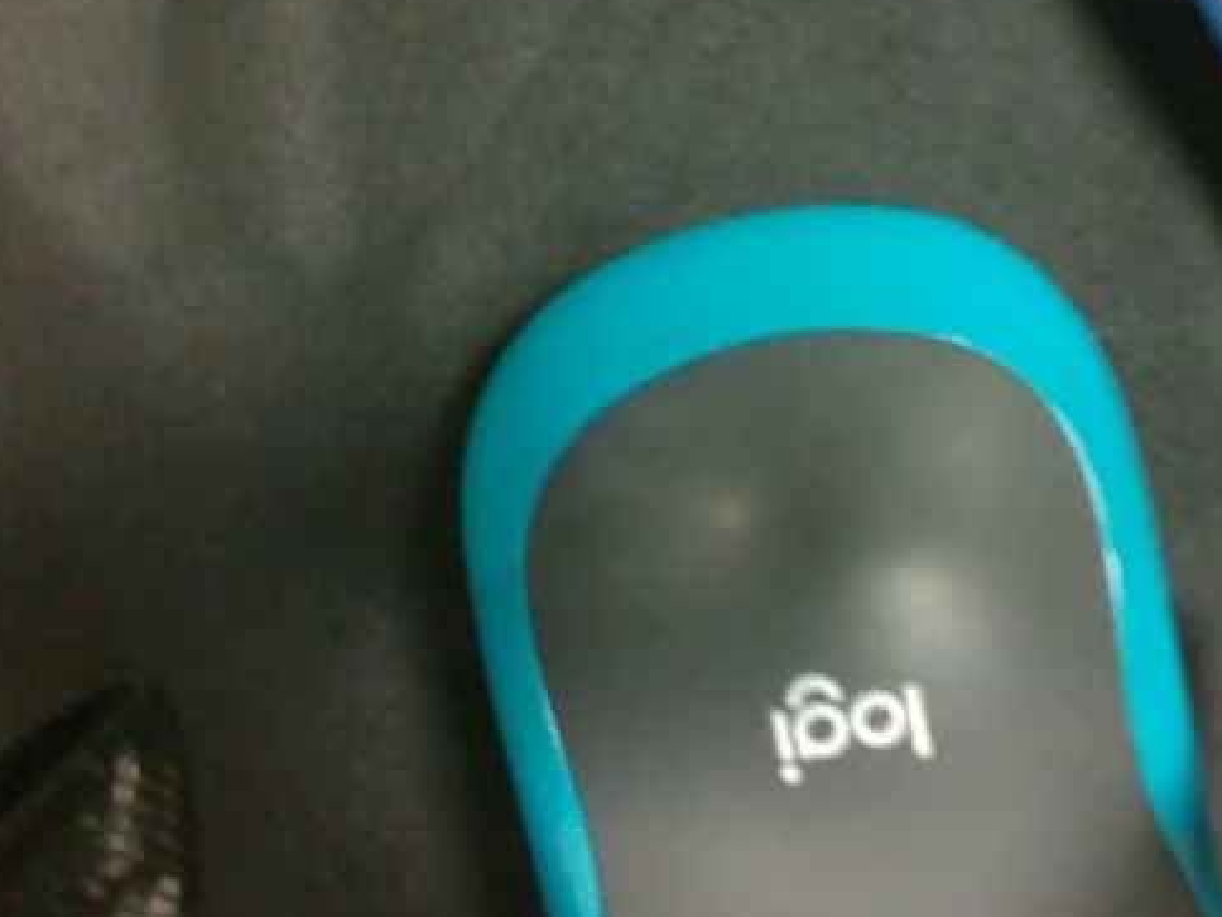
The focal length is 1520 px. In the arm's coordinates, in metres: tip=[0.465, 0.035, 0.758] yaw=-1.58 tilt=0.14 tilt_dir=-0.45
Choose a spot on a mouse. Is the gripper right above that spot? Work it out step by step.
Mouse: at (814, 562)
Going straight down, the gripper lands at: (804, 765)
Gap right in the picture ~ 0.000 m
Gap up in the picture ~ 0.019 m
Picture right, in the arm's axes = (cos(yaw), sin(yaw)) = (cos(-1.58), sin(-1.58)) = (-0.009, -1.000)
Picture up, in the arm's axes = (-sin(yaw), cos(yaw)) = (1.000, -0.009)
Move = gap right * picture right + gap up * picture up = 0.000 * (-0.009, -1.000) + 0.019 * (1.000, -0.009) = (0.019, 0.000) m
Target = tip + move = (0.465, 0.035) + (0.019, 0.000) = (0.484, 0.035) m
Distance to move = sqrt(0.019**2 + 0.000**2) = 0.019 m
Lined up (within 0.02 m)? 0.019 < 0.02, so yes
